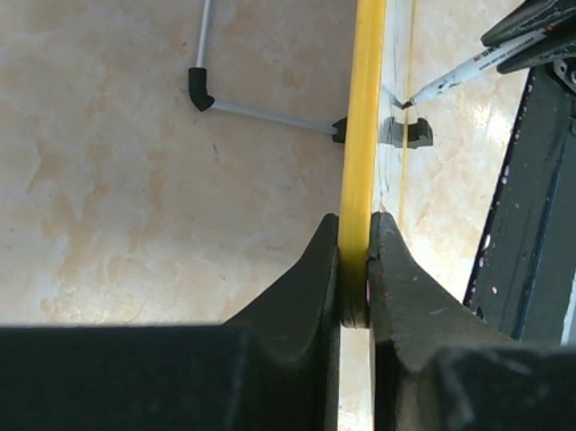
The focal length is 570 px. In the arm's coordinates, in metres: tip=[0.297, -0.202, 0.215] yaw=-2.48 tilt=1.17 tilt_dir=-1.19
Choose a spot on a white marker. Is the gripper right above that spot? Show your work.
White marker: at (494, 54)
Spot straight below the gripper: (155, 253)
Gap right in the picture ≈ 0.125 m
Gap up in the picture ≈ 0.098 m
Picture right, in the arm's axes = (cos(yaw), sin(yaw)) = (cos(-2.48), sin(-2.48)) = (-0.789, -0.614)
Picture up, in the arm's axes = (-sin(yaw), cos(yaw)) = (0.614, -0.789)
Move = gap right · picture right + gap up · picture up = 0.125 · (-0.789, -0.614) + 0.098 · (0.614, -0.789) = (-0.038, -0.154) m
New position = tip + move = (0.297, -0.202) + (-0.038, -0.154) = (0.259, -0.356) m
Length of the move = √((-0.038)² + (-0.154)²) = 0.159 m
Lined up (within 0.02 m)? 0.159 ≥ 0.02, so no
